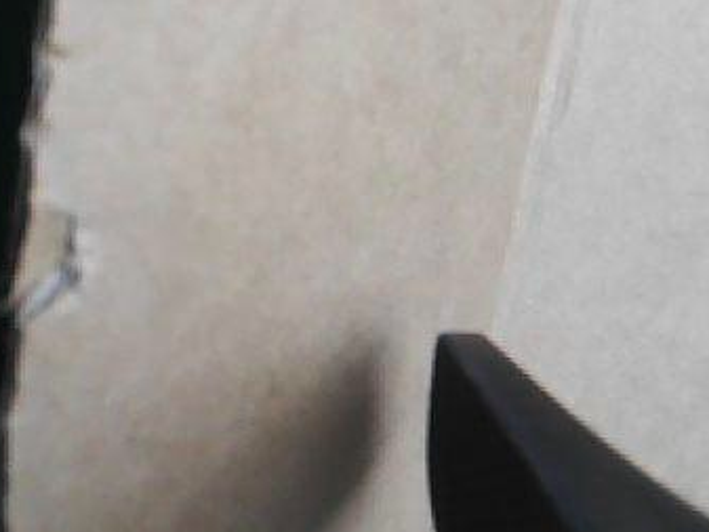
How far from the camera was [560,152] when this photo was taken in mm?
166

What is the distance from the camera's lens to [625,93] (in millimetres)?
171

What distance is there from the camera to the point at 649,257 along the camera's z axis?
0.189 metres

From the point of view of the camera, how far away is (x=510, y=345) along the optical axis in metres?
0.174

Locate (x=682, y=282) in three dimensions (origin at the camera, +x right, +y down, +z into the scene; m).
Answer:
(0.058, 0.002, 0.197)

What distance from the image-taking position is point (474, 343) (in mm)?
117

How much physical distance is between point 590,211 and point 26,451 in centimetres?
10.8

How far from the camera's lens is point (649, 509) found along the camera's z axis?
8.6cm

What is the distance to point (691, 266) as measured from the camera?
0.197m

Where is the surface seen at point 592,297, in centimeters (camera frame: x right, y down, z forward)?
(3.9, 0.5, 18.3)

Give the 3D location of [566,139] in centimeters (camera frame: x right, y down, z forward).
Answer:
(3.3, -2.0, 16.6)

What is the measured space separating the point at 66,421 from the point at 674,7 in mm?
121

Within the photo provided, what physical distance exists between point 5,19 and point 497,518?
0.070 meters

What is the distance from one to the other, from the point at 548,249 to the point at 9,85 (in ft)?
0.308

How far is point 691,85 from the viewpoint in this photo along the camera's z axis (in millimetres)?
180

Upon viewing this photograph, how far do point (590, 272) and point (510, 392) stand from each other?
3.17 inches

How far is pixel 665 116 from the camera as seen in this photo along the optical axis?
17.9 cm
